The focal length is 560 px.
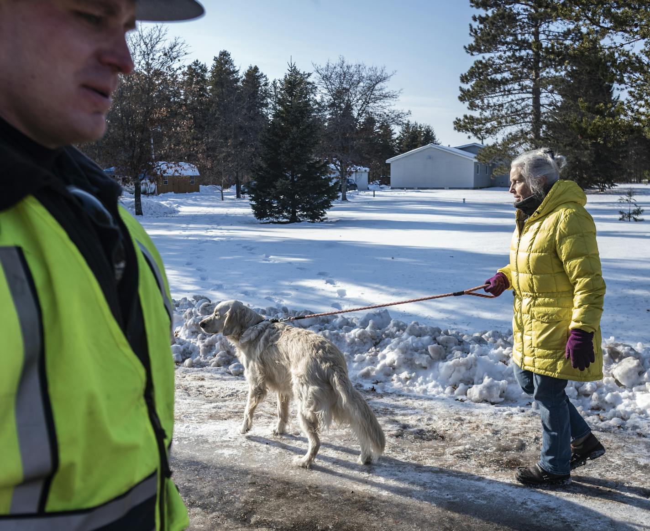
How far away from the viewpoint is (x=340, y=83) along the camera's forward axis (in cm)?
4134

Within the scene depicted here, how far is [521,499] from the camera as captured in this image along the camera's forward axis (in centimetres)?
396

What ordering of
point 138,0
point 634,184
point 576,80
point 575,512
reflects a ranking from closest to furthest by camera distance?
point 138,0 → point 575,512 → point 576,80 → point 634,184

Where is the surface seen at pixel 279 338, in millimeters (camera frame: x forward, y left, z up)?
(5020, 410, -661)

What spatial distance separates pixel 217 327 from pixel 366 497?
225 cm

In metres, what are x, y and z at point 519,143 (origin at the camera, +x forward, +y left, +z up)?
(30.95, -10.83, 6.82)

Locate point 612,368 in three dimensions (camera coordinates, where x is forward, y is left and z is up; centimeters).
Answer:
(582, -300, -108)

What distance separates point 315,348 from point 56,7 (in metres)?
3.86

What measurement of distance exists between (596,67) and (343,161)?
27232 millimetres

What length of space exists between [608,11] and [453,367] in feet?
31.8

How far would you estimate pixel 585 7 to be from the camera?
12078mm

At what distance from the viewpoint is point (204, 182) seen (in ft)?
205

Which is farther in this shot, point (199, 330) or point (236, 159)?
point (236, 159)

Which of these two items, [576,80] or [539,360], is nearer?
[539,360]

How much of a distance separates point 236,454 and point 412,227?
710 inches

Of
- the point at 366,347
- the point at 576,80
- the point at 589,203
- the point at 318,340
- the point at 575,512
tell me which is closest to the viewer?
the point at 575,512

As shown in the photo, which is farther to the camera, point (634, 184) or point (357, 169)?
point (634, 184)

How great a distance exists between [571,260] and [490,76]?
1153 inches

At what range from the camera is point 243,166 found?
4447cm

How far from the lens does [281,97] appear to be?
24422mm

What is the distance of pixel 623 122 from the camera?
11.8 meters

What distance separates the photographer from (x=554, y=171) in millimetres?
4281

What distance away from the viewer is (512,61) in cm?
2986
